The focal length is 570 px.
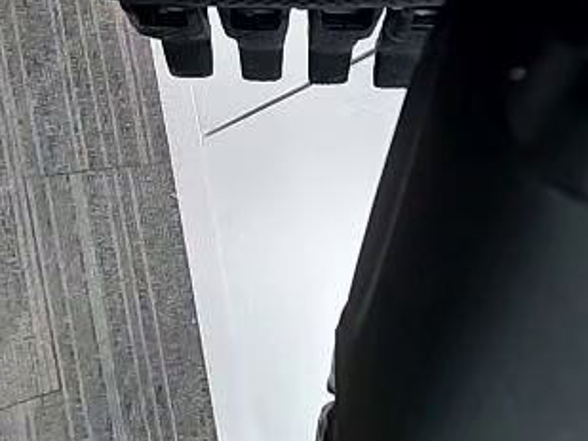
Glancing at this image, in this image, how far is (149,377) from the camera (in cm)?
61.2

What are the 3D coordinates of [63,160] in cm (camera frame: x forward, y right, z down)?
(57.4, -23.4, -6.2)

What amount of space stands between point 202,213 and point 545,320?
21.59 inches

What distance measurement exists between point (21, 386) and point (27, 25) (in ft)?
1.159

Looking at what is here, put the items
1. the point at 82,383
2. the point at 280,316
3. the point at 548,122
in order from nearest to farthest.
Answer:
1. the point at 548,122
2. the point at 280,316
3. the point at 82,383

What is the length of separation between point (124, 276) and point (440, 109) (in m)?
0.590

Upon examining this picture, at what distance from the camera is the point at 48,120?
0.568 m

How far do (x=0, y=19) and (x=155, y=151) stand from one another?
0.196 metres

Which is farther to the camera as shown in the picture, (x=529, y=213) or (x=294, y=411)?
(x=294, y=411)

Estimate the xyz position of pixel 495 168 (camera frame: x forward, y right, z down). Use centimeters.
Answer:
(4.2, 1.5, -0.4)

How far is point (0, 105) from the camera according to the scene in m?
0.547

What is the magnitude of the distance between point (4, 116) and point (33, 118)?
0.025 m

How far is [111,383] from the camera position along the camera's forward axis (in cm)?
59.3

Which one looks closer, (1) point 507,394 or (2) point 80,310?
(1) point 507,394

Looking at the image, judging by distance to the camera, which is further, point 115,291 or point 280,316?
point 115,291

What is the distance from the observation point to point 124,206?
1.977 ft

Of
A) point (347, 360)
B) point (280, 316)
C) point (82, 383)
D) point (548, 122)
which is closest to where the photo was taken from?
point (548, 122)

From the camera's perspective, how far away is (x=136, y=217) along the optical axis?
1.996ft

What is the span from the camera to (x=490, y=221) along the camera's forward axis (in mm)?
43

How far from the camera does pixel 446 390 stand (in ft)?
0.166

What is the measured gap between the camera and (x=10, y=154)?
0.550 meters

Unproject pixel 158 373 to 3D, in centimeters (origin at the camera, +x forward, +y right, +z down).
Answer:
(61.6, -14.3, 16.0)

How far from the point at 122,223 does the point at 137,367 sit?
0.497 feet
